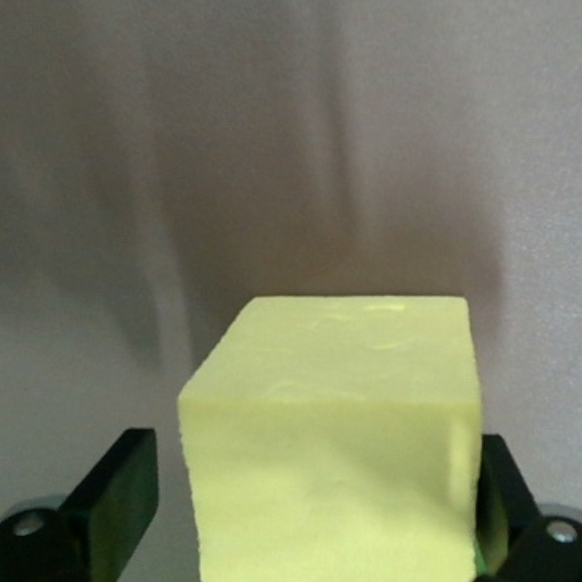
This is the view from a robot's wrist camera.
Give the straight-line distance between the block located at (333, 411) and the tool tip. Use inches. 2.0 inches
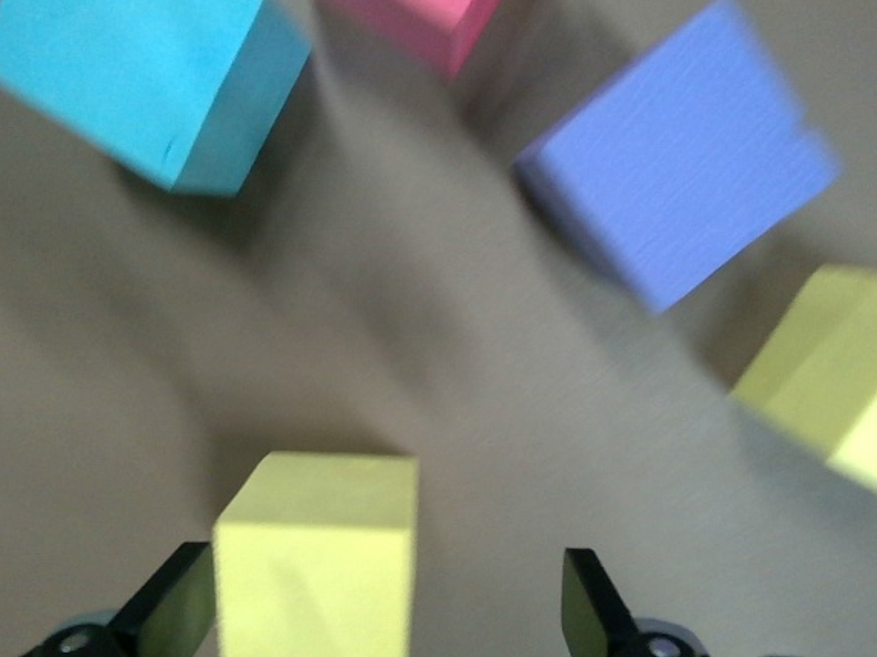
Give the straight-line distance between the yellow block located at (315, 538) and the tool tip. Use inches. 1.5 inches
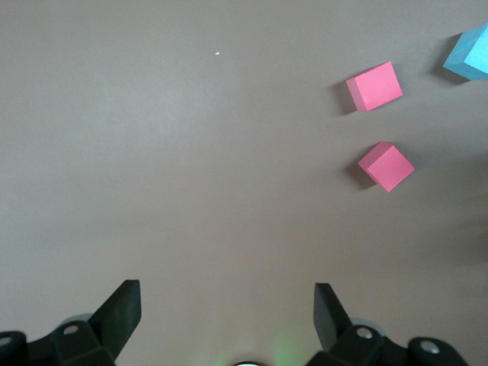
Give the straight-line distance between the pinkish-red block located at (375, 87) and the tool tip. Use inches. 17.6 inches
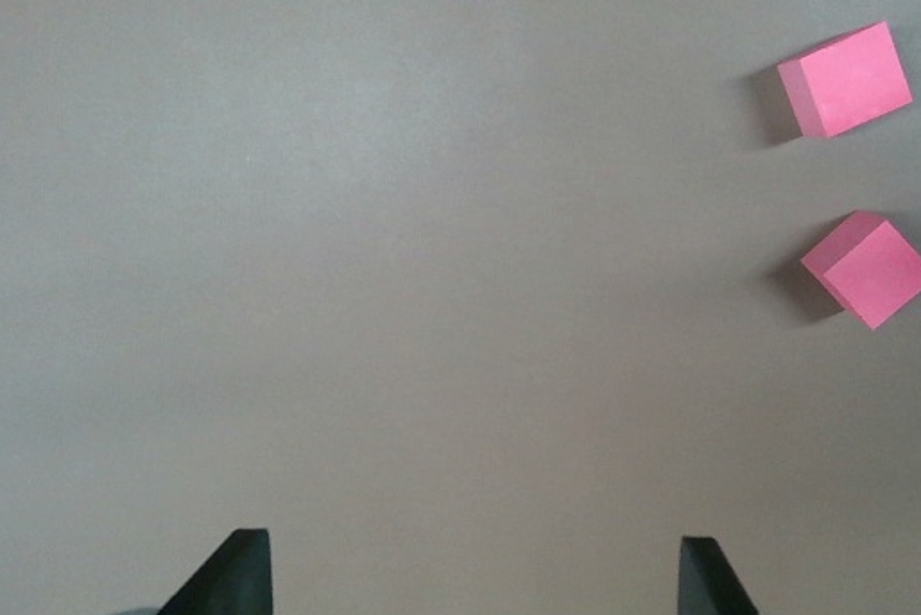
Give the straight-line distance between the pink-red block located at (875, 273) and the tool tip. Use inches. 17.7 inches
